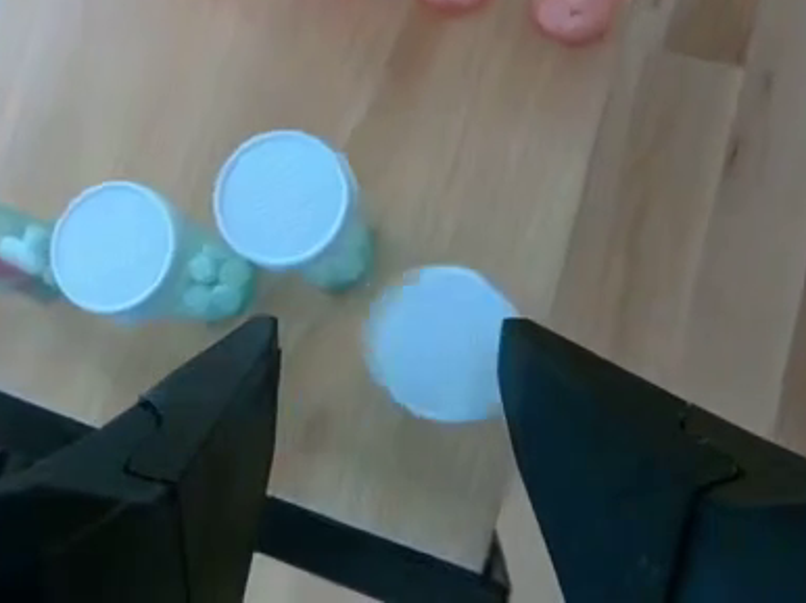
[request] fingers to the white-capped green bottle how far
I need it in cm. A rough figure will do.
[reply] 1
